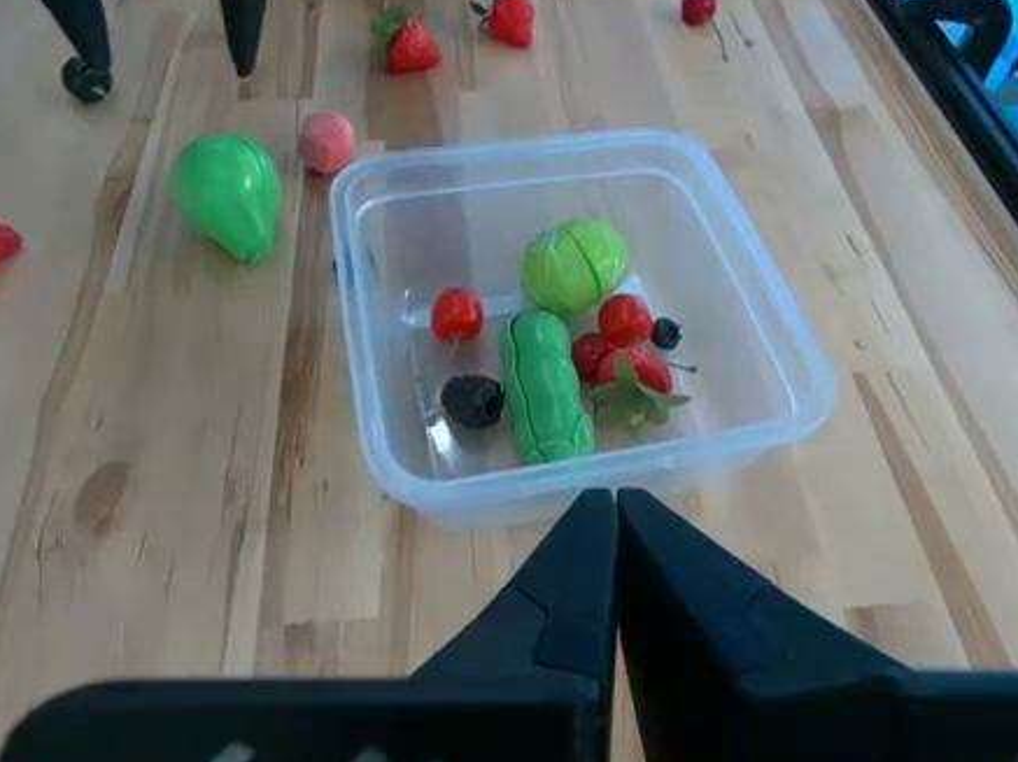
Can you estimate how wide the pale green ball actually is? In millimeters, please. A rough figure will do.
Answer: Around 52 mm, I'd say.
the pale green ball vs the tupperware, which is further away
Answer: The pale green ball is deeper.
